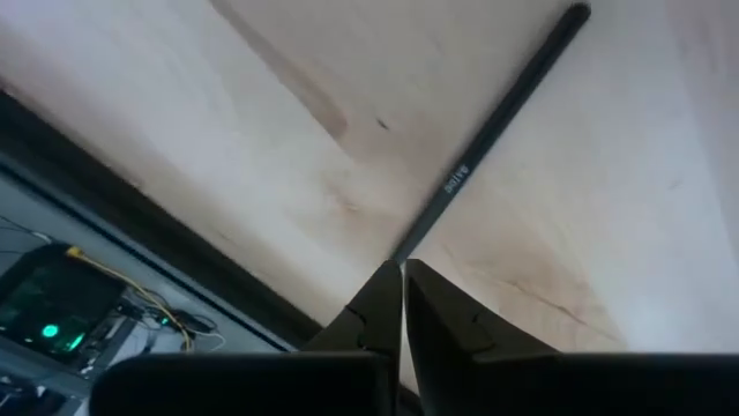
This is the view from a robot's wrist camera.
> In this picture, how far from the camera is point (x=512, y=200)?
approximately 118mm
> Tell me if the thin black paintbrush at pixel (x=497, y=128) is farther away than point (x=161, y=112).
no
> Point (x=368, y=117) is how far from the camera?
approximately 107mm
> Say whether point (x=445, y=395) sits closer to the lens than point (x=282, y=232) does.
yes
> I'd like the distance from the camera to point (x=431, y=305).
approximately 76mm
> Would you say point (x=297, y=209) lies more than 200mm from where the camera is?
no
